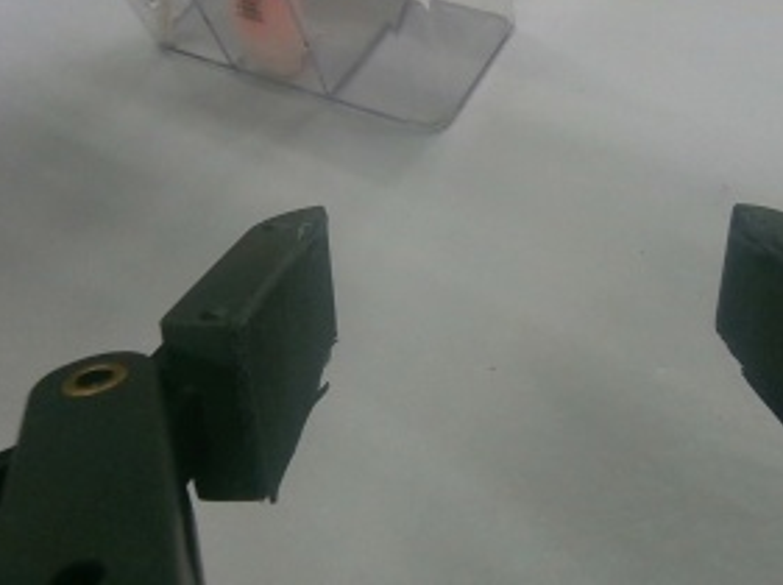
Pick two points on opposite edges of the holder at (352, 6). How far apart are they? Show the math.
Real span ≈ 13.1 cm
Opposite edges: (143, 22), (511, 22)
Span in the image = 511 - 143 = 368 px
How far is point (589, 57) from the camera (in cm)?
20.5
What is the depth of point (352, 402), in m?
0.148
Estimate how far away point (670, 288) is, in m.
0.157
